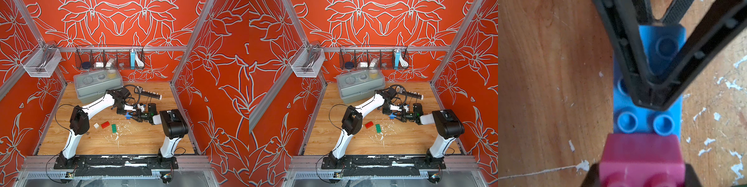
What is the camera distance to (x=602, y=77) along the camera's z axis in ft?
0.599

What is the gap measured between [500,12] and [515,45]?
1.07 inches

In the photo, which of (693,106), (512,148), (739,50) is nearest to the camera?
(739,50)

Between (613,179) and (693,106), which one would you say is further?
(693,106)

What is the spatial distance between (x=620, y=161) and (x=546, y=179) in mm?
160

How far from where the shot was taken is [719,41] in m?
0.067

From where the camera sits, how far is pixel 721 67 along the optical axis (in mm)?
164

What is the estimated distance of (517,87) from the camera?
7.83 inches

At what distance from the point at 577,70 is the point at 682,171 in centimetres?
12.3

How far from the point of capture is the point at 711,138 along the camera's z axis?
18.5cm

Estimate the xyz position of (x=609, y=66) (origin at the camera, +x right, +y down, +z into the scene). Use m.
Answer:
(-0.010, -0.022, 0.179)

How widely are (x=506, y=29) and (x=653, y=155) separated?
6.31 inches

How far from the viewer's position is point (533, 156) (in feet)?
0.718

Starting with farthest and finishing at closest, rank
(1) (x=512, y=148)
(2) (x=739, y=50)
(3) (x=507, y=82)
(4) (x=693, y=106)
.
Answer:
(1) (x=512, y=148)
(3) (x=507, y=82)
(4) (x=693, y=106)
(2) (x=739, y=50)

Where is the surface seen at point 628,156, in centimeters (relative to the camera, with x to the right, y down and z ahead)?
(0.3, 2.2, 9.1)

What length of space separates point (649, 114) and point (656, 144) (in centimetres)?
1.2

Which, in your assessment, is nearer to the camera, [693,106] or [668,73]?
[668,73]

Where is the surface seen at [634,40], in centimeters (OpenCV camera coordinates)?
(0.4, -1.7, 7.3)

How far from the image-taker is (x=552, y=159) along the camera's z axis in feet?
0.710

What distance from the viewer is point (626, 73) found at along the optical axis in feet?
0.273

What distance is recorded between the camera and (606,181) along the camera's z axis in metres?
0.090

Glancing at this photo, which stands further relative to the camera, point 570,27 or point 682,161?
point 570,27

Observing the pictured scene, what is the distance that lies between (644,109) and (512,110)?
151mm
